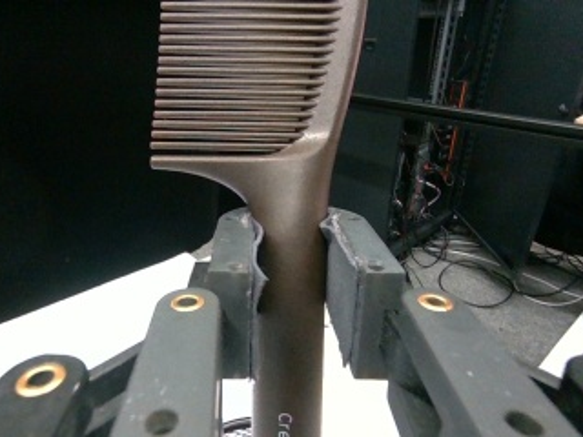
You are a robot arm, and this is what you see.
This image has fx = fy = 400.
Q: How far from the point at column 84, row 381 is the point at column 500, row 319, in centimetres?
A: 163
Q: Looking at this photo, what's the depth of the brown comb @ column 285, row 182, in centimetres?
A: 10
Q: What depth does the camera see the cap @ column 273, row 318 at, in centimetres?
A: cap not found
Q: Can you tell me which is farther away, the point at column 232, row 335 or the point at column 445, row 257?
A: point at column 445, row 257
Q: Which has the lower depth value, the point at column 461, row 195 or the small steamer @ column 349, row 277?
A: not visible
